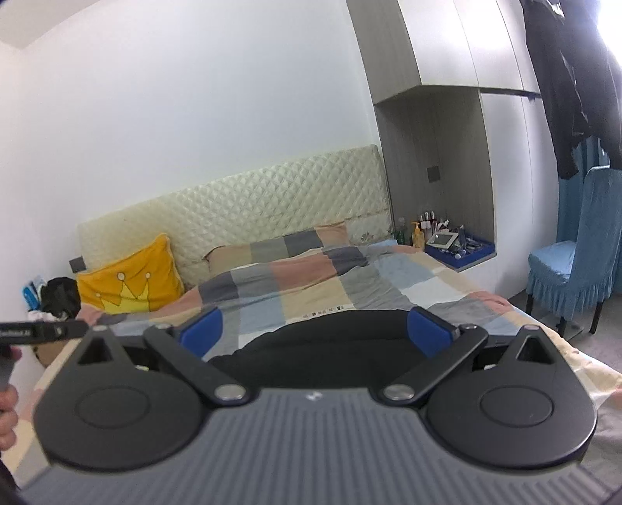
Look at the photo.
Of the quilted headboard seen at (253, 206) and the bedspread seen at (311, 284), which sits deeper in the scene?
The quilted headboard, it's more distant.
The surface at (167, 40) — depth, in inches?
It's about 45.2 inches away.
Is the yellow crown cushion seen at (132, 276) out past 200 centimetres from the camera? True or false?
false
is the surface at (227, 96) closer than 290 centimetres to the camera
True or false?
true
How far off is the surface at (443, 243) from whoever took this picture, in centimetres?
138.7 centimetres, roughly.
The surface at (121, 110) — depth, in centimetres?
118.3 centimetres or so.
